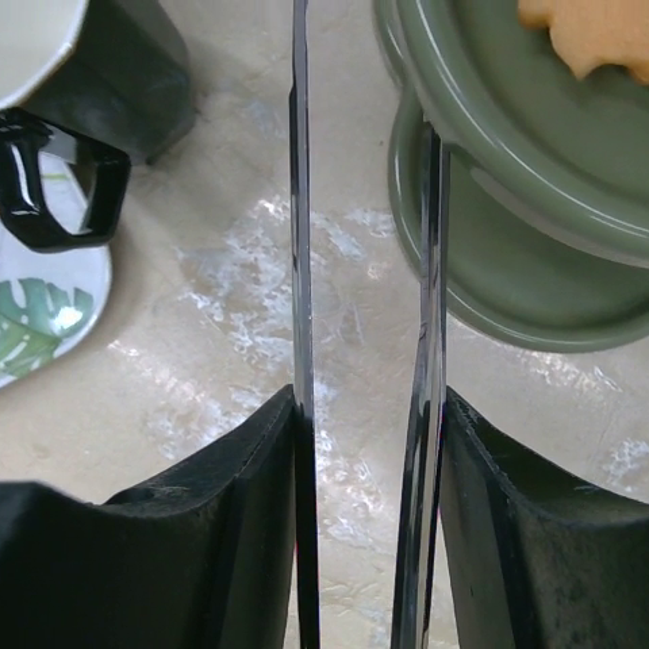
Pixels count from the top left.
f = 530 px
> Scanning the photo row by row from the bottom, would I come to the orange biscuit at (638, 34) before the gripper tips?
no
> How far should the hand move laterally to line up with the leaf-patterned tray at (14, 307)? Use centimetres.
left by 17.7 centimetres
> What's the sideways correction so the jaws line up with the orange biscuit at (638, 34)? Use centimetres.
right by 5.5 centimetres
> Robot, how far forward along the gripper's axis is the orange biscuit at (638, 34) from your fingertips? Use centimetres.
about 3.4 centimetres
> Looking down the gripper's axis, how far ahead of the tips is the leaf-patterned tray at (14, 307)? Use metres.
about 0.094 metres
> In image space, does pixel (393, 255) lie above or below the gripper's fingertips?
above
